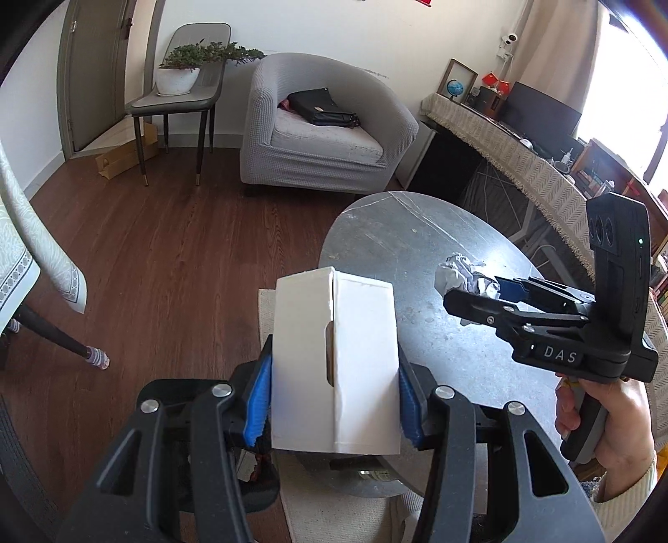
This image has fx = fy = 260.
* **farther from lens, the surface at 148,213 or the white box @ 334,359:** surface at 148,213
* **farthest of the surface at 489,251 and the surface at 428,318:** surface at 489,251
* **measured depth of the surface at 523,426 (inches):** 2
